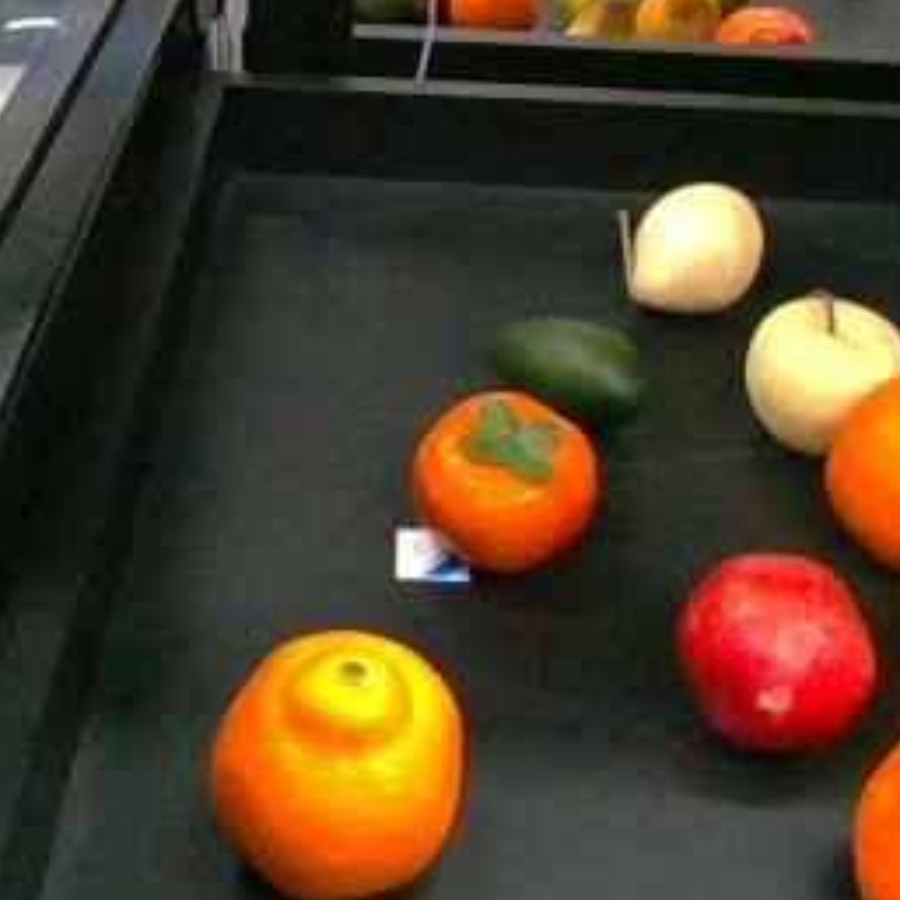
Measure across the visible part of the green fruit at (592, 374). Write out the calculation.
Physical span ≈ 8.7 cm
Endpoints: (505, 327), (643, 403)
Span in pixels = sqrt((643 - 505)^2 + (403 - 327)^2) = 158 px
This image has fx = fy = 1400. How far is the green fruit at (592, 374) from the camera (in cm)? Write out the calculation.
Distance = focal length * physical span / span in pixels = 1400 * 8.7 / 158 = 77.1 cm
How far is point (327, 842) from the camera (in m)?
0.492
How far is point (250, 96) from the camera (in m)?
0.992
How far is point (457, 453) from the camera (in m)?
0.662
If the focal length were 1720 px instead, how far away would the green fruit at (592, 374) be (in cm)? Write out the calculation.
Distance = focal length * physical span / span in pixels = 1720 * 8.7 / 158 = 94.7 cm
